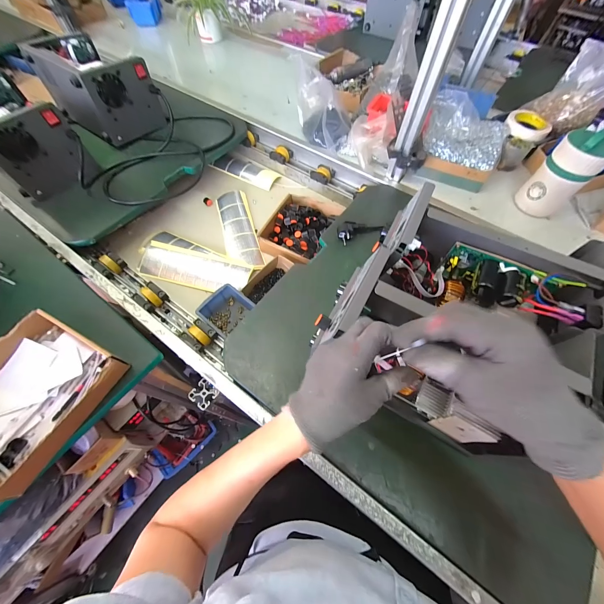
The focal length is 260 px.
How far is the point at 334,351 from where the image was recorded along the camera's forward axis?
0.808 ft

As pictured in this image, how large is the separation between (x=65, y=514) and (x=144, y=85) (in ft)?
3.44

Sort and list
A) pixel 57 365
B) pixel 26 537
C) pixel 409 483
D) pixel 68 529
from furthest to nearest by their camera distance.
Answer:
pixel 68 529
pixel 26 537
pixel 57 365
pixel 409 483

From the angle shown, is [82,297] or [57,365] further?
[82,297]

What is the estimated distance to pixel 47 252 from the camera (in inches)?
22.60

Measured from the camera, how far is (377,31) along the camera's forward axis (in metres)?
1.14

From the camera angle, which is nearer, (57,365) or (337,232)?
(57,365)

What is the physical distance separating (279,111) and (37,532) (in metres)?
1.22

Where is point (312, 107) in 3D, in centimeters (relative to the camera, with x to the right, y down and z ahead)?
(2.5, -48.7, 66.0)

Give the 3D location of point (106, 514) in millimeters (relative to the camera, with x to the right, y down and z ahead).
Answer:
(-620, 673, 833)

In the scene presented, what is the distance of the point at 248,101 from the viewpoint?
88.6cm

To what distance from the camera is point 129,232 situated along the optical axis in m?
0.71

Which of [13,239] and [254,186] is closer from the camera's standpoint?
[13,239]

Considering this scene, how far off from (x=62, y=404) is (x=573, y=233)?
1097 millimetres

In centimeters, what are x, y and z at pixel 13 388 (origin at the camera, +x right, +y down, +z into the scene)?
(-46.6, 13.9, 42.5)

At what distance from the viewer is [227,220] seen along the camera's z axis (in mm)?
740

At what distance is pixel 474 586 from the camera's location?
1.082 feet

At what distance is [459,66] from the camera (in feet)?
2.54

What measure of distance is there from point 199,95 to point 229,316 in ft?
2.60

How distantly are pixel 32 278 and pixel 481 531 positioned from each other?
0.90m

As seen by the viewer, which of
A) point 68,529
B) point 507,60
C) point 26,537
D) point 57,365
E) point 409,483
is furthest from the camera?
point 507,60

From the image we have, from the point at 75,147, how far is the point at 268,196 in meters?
0.48

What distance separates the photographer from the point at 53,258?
56.8 centimetres
